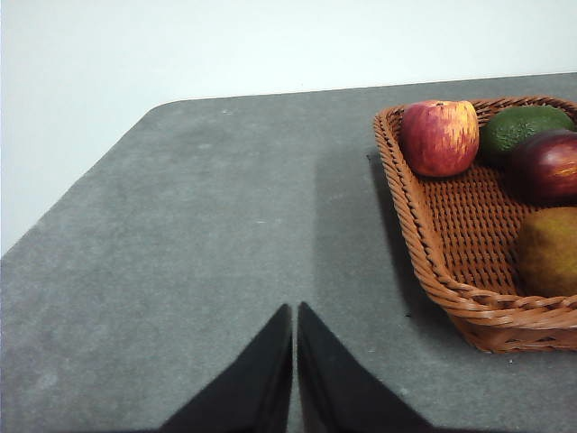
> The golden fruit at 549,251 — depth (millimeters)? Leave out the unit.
244
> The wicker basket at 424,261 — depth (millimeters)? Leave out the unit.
222
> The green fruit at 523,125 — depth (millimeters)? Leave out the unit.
365
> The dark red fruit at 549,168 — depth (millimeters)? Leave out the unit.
313
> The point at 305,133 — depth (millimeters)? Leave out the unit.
552
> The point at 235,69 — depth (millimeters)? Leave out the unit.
687
